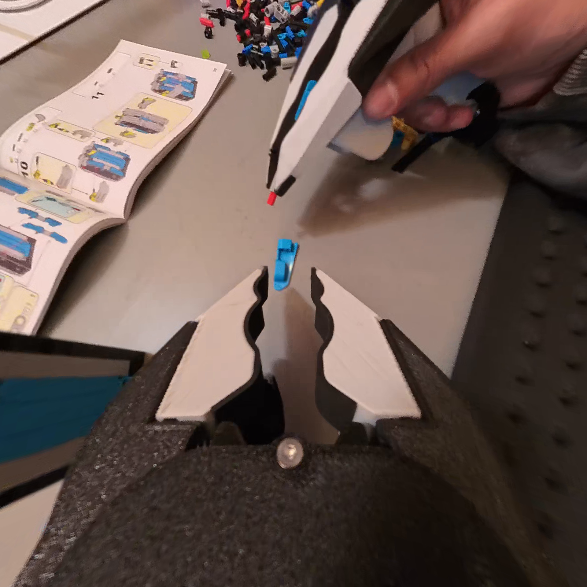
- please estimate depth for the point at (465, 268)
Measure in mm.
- approximately 183 mm
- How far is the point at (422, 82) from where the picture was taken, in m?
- approximately 0.125 m
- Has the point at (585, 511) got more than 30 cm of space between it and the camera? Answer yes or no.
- no
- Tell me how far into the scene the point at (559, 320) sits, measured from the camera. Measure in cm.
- approximately 15.1 cm
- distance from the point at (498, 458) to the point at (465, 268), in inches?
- approximately 4.7 in
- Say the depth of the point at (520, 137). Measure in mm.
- approximately 178 mm
